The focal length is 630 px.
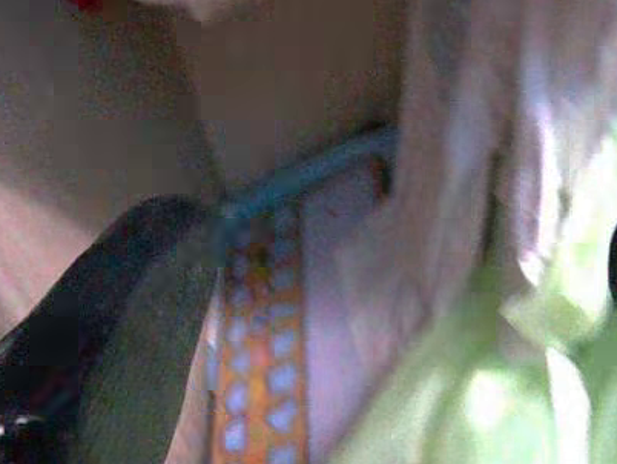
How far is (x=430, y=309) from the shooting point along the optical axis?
0.42 m

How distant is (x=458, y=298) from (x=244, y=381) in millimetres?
302

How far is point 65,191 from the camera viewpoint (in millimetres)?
450

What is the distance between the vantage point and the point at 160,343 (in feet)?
0.26

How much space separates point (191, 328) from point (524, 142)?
0.20 metres

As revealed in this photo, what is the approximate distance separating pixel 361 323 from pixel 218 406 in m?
0.16

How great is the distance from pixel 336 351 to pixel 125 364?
1.642 feet

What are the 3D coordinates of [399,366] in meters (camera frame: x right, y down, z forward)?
(0.058, 0.084, 0.393)

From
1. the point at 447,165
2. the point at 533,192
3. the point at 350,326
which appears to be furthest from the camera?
the point at 350,326

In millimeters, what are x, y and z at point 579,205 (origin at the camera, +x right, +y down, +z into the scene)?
(112, -11, 249)

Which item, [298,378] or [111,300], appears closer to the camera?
[111,300]

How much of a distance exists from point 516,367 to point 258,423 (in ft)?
1.01

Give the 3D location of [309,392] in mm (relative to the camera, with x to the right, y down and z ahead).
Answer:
(2, 138, 552)

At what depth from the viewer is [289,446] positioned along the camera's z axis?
0.53 m

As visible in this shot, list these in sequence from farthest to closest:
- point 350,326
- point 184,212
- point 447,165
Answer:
point 350,326
point 447,165
point 184,212

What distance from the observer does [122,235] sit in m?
0.08

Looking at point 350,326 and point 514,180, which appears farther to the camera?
point 350,326

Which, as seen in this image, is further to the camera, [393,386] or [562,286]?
[393,386]

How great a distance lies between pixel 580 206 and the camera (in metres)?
0.25

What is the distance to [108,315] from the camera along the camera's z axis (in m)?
0.07

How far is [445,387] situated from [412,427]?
0.111 feet

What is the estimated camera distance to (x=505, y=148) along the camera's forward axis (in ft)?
0.90

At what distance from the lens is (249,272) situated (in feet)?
2.24
